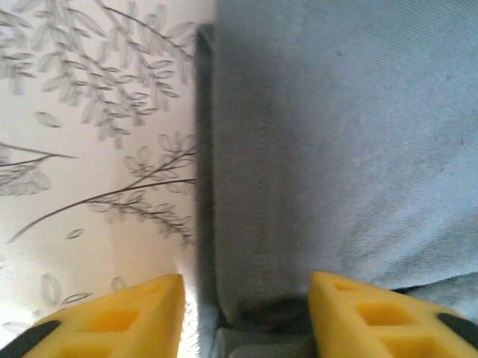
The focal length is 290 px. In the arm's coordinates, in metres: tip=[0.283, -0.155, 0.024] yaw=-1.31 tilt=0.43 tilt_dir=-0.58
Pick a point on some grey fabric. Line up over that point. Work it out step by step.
Grey fabric: at (346, 117)
Going straight down, the gripper lands at: (244, 281)
Offset right in the picture: about 0.037 m
Offset up in the picture: about 0.053 m
Picture right, in the arm's axes = (cos(yaw), sin(yaw)) = (cos(-1.31), sin(-1.31)) = (0.258, -0.966)
Picture up, in the arm's axes = (-sin(yaw), cos(yaw)) = (0.966, 0.258)
Move = offset right * picture right + offset up * picture up = 0.037 * (0.258, -0.966) + 0.053 * (0.966, 0.258) = (0.061, -0.022) m
New position = tip + move = (0.283, -0.155) + (0.061, -0.022) = (0.344, -0.177) m
Length of the move = sqrt(0.061^2 + (-0.022)^2) = 0.065 m
Lined up already (within 0.02 m)? 0.065 >= 0.02, so no
